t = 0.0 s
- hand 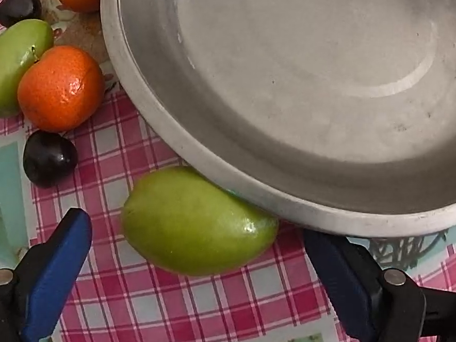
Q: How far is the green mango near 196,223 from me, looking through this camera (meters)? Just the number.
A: 0.094
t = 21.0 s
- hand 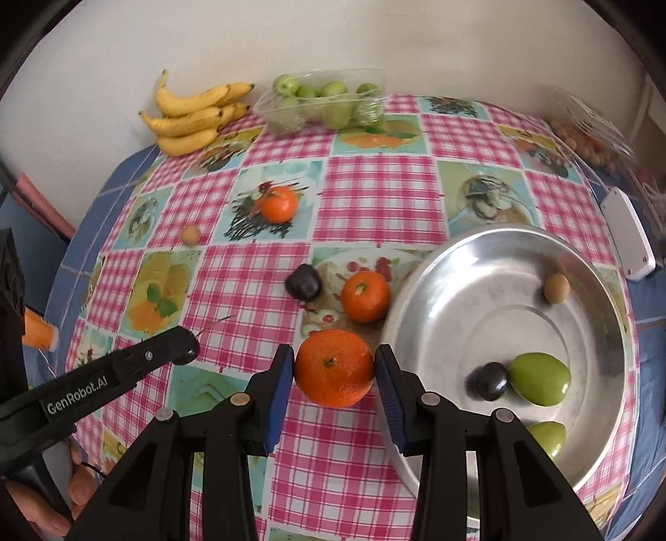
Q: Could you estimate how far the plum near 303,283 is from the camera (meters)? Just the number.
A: 0.193
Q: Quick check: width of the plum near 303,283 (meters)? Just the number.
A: 0.027
